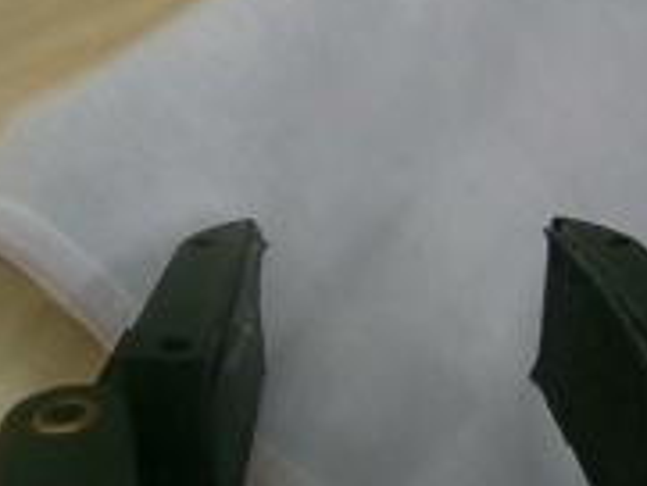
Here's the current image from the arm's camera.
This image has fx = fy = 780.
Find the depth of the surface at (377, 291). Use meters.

I'd estimate 0.132m.

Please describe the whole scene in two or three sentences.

A white cloth is spread over a pale yellowish-brown surface, which shows at the upper left and the lower left. Two dark gripper fingers extend into view from the bottom of the image, with an open gap between them. The image is somewhat blurry, and the cloth fills most of the background.

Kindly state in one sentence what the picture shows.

The picture shows the two dark fingers of an open gripper in front of a white cloth lying on a pale yellowish-brown surface.

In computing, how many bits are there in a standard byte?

Eight bits

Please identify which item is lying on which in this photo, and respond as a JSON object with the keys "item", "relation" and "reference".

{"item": "white cloth", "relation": "on", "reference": "pale yellowish-brown surface"}

